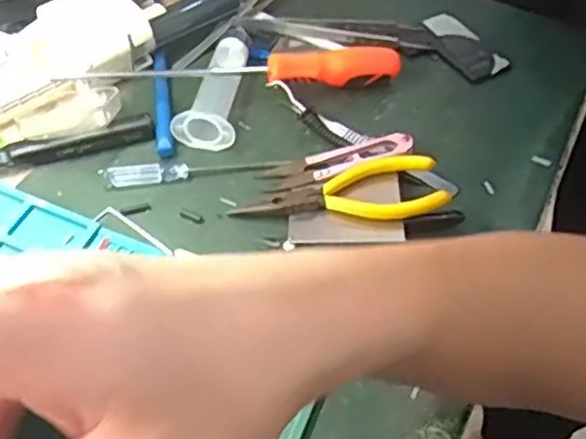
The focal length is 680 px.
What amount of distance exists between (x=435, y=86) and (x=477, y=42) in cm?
6.6

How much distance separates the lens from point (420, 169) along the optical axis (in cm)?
44.2

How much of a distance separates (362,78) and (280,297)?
0.336m

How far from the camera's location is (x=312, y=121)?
1.543ft

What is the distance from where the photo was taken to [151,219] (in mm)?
418

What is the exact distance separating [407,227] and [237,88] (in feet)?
0.534

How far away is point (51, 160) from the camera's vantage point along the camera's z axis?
436 mm

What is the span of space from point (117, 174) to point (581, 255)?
0.912ft

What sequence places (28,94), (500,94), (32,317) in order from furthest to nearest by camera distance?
(500,94), (28,94), (32,317)

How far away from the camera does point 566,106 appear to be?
0.503 meters

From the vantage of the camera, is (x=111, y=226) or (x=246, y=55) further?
(x=246, y=55)

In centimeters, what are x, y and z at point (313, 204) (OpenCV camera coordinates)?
(1.2, -0.9, 42.0)

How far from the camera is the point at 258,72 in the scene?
1.601 feet

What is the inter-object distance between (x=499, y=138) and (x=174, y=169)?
8.82 inches

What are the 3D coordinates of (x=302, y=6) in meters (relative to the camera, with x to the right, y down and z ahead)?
(0.008, -0.188, 0.596)

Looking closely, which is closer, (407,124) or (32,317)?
(32,317)

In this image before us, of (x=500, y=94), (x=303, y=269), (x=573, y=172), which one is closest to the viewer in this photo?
(x=303, y=269)

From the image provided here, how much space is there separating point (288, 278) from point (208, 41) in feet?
1.251

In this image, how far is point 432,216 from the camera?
1.356 ft

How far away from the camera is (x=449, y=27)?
0.553m

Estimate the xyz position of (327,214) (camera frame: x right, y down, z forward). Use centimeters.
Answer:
(2.1, -0.3, 41.7)

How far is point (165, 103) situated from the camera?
0.474 metres

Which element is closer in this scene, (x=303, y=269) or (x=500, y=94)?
(x=303, y=269)
